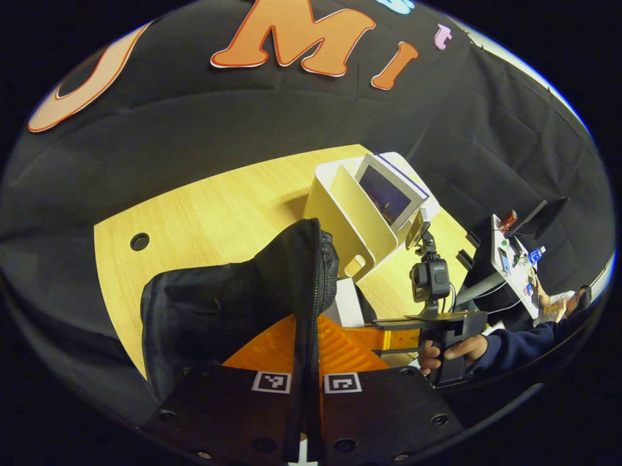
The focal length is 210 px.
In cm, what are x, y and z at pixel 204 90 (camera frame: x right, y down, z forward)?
(-22.2, -34.8, 29.7)

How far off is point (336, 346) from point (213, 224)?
0.473 meters

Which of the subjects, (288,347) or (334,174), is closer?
(288,347)

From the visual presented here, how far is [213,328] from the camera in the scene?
0.941 ft

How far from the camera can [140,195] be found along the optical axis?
1.406ft

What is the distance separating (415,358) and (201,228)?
0.636 m

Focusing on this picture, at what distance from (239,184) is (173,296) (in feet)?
1.362

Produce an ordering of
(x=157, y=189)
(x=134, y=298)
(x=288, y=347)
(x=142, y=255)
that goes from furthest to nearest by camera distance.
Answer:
1. (x=157, y=189)
2. (x=142, y=255)
3. (x=134, y=298)
4. (x=288, y=347)

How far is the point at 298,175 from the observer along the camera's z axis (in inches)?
26.45

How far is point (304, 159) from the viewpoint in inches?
29.07

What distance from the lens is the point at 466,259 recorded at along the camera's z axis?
59.7 cm

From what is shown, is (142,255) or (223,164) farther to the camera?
(223,164)

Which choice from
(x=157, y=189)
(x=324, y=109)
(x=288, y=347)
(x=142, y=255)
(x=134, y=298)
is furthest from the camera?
(x=324, y=109)

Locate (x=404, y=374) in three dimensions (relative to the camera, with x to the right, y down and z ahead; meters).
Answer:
(0.039, 0.065, 0.060)

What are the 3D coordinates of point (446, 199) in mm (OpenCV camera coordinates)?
(864, -243, 1102)

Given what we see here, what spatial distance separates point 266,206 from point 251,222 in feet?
0.249

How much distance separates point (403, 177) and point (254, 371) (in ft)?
1.415

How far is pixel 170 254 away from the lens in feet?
1.314

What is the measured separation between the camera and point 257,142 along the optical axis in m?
0.549

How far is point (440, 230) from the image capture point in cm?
69.5

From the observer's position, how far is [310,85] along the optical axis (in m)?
0.435

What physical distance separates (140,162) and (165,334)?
435 mm

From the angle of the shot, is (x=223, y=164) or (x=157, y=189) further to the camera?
(x=223, y=164)
